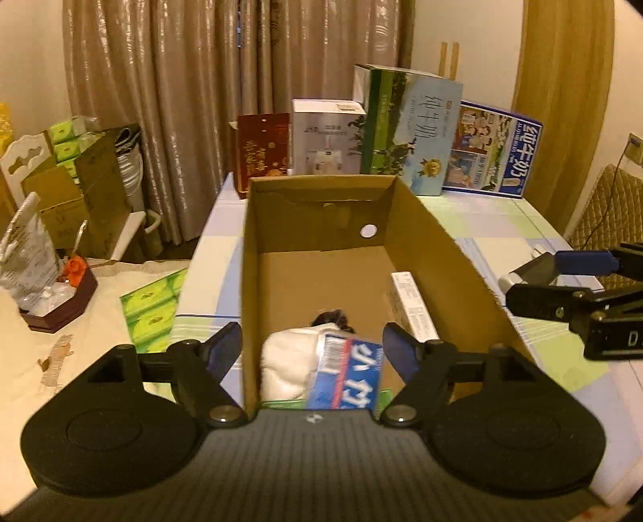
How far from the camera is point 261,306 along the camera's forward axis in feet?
1.247

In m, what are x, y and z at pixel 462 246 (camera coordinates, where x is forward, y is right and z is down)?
(0.502, 0.271, -0.015)

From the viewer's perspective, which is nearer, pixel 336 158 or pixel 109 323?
pixel 336 158

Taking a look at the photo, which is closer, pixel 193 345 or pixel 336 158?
pixel 193 345

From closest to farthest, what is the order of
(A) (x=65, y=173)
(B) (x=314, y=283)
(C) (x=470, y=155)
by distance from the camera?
(B) (x=314, y=283)
(C) (x=470, y=155)
(A) (x=65, y=173)

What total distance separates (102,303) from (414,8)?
173.5 cm

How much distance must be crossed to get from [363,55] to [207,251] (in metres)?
1.301

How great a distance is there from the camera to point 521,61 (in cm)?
53.0

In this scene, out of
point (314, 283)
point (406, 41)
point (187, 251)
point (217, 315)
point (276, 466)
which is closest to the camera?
point (276, 466)

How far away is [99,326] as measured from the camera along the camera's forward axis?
24.87 inches

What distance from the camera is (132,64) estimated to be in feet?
3.397

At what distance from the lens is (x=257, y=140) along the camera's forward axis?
534 mm

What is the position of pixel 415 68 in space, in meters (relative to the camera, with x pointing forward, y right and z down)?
(1.165, 0.481, -0.882)

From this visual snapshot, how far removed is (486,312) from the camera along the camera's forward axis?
235 mm

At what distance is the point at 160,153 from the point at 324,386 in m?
1.516

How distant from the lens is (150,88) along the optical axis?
3.715 ft

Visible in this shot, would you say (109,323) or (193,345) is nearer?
(193,345)

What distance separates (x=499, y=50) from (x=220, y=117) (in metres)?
1.248

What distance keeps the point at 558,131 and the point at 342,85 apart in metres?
0.985

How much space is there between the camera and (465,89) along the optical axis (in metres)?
0.824

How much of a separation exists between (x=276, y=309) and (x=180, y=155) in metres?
1.333

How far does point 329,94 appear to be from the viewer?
129.6 cm

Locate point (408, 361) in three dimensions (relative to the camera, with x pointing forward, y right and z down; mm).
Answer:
(104, 36, 40)
